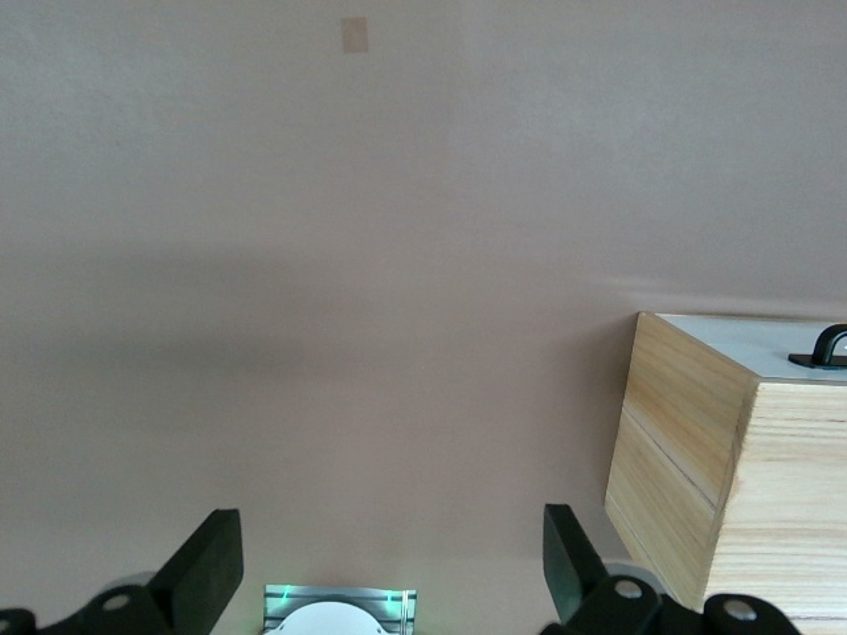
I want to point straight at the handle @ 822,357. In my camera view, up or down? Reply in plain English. To face the handle @ 822,357 head-on, the arm should shift in its camera frame up.
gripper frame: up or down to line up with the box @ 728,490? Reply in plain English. In the gripper's frame, pointing straight at the box @ 728,490 requires the gripper to move down.
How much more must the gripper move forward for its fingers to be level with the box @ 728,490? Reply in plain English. To be level with the box @ 728,490, the gripper must still advance 0.225 m.
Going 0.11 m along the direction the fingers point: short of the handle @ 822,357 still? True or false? true
